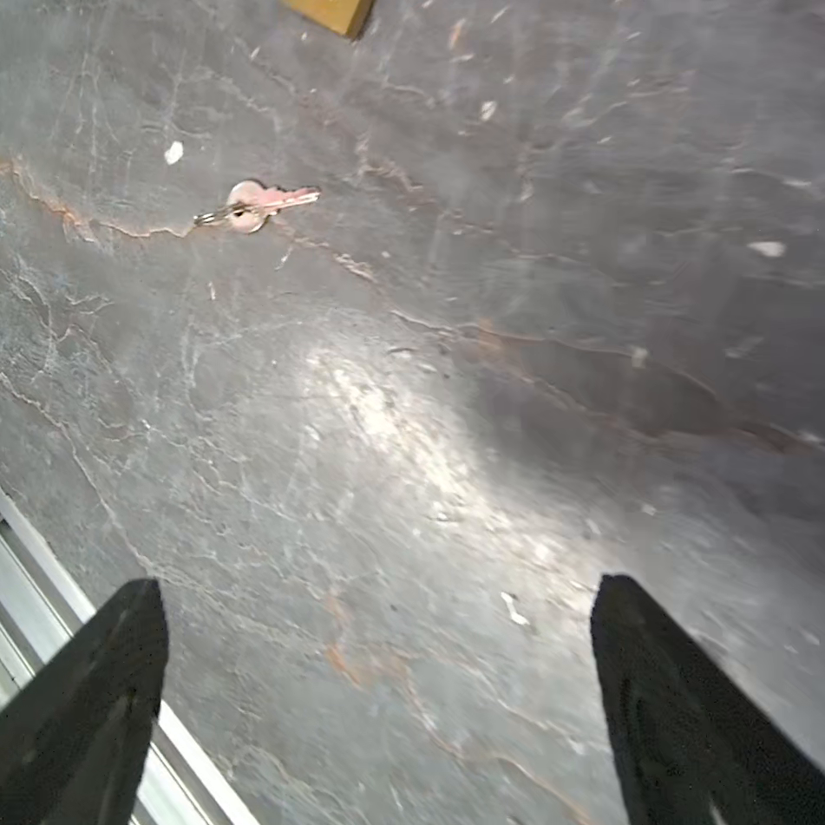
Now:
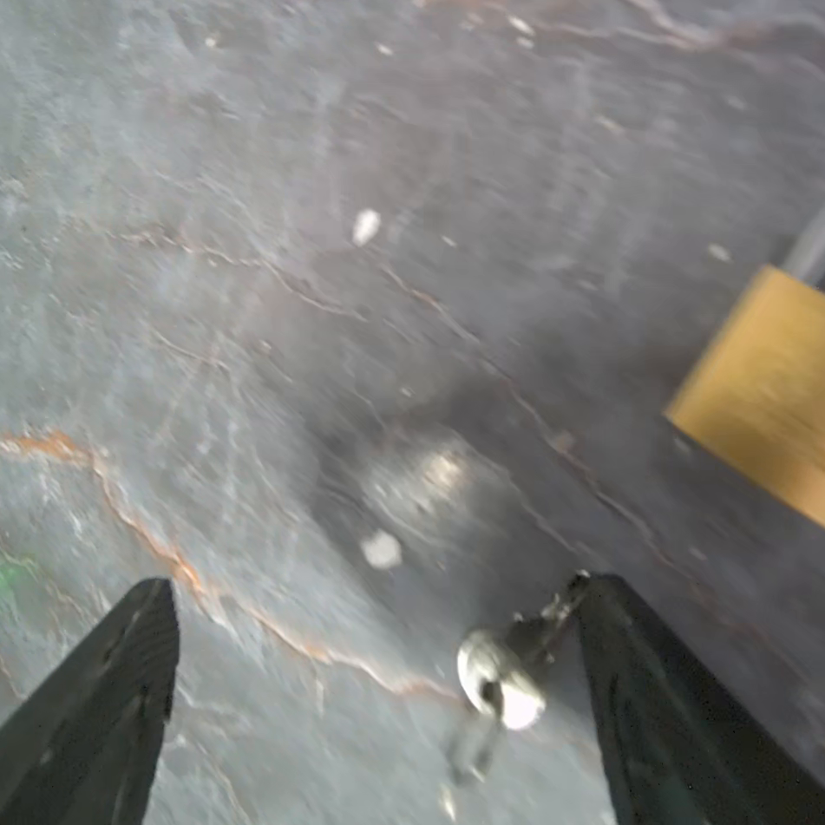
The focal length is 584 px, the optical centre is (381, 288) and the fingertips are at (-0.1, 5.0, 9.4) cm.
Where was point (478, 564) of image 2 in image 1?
[219, 139]
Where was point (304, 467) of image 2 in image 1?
[133, 119]
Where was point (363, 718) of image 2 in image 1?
[167, 262]
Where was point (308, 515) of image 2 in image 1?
[136, 148]
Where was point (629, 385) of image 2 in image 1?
[281, 11]
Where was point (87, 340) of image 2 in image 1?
[8, 86]
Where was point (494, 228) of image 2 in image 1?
out of view
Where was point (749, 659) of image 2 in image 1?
[336, 137]
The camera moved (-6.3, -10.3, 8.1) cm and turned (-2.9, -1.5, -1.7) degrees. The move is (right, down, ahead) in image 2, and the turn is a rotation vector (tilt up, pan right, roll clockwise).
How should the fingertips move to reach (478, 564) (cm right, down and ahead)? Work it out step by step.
Same point in image 1: (219, 139)
Lens distortion: small
With the camera's turn undone = (219, 139) rotated by (2.9, 1.5, 1.7) degrees = (238, 104)
Shift in y = 104 - 564 = -460 px
Pixels from centre = 104 - 288 = -184 px
Depth = (focal length × move down - pixels from centre × move ahead) / shift = (584 × (-10.3) - (-184) × 8.1) / (-460) = (-6015.2 - (-1490.4)) / (-460) = -4524.8 / (-460) = 9.8 cm
Right of the camera ≈ 1.6 cm
Down from the camera ≈ 4.4 cm
From the fingertips = (right, down, depth) - fingertips = (1.6, 4.4, 9.8) - (-0.1, 5.0, 9.4) = (1.7, -0.6, 0.4) cm
If I closed now, would that point be between the fingertips? maybe
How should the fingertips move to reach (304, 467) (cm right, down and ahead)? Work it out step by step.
Same point in image 1: (133, 119)
Lens distortion: small, but non-square pixels can throw off triangulation
Depth ≈ 12.3 cm
Right of the camera ≈ -1.6 cm
Down from the camera ≈ 3.5 cm
From the fingertips = (right, down, depth) - fingertips = (-1.6, 3.5, 12.3) - (-0.1, 5.0, 9.4) = (-1.5, -1.5, 2.9) cm
If I closed now, would that point be between the fingertips? no
